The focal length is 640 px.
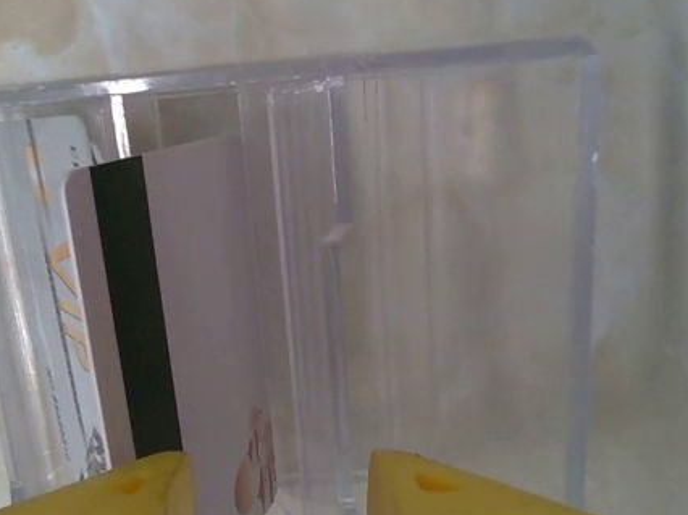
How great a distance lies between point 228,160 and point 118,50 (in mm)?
39

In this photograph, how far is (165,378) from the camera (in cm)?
10.3

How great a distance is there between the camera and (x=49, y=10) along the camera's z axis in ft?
0.44

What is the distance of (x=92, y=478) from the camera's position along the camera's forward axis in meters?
0.08

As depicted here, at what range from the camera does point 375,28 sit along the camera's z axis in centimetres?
14.2

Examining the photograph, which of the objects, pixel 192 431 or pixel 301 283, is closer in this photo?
pixel 192 431

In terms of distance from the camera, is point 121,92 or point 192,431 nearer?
point 192,431

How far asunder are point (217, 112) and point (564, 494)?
0.443ft

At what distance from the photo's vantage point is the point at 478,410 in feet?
0.55

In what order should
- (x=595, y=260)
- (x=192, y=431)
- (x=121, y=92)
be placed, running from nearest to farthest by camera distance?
(x=192, y=431)
(x=121, y=92)
(x=595, y=260)

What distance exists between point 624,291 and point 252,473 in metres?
0.10

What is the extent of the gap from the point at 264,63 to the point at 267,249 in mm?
43

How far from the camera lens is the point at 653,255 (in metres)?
0.16

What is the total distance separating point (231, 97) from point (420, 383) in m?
0.09

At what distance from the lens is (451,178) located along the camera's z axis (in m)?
0.15

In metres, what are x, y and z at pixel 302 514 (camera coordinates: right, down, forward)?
(-0.011, 0.070, 0.173)

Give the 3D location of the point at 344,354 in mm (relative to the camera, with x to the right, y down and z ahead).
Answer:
(0, 24, 161)

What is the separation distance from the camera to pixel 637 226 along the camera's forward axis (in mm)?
159

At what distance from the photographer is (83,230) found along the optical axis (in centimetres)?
8.6

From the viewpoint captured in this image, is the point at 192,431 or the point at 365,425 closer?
the point at 192,431

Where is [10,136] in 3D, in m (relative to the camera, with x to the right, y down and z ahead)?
(-0.078, -0.028, 0.140)

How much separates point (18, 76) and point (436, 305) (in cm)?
11.3

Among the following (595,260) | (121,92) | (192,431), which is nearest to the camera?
(192,431)
